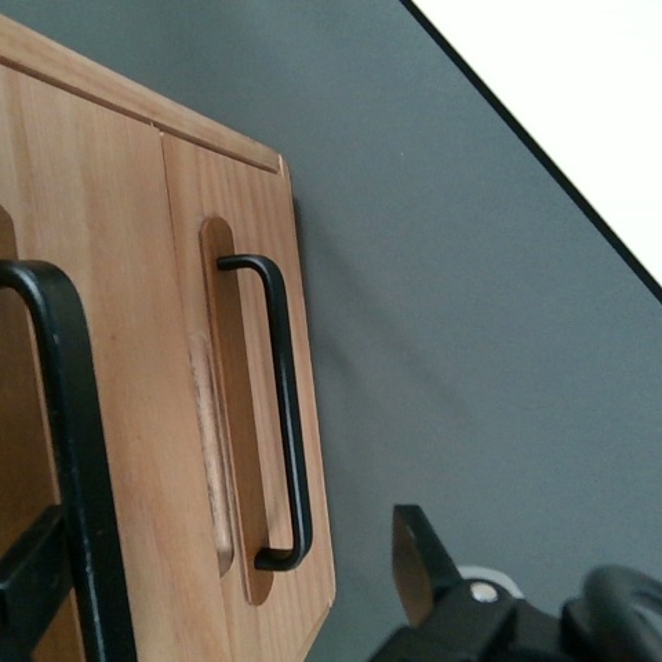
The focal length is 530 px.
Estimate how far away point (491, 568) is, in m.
0.369
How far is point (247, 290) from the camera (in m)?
0.304
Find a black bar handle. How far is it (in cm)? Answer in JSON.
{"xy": [42, 283], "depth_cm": 13.1}
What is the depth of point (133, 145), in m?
0.220
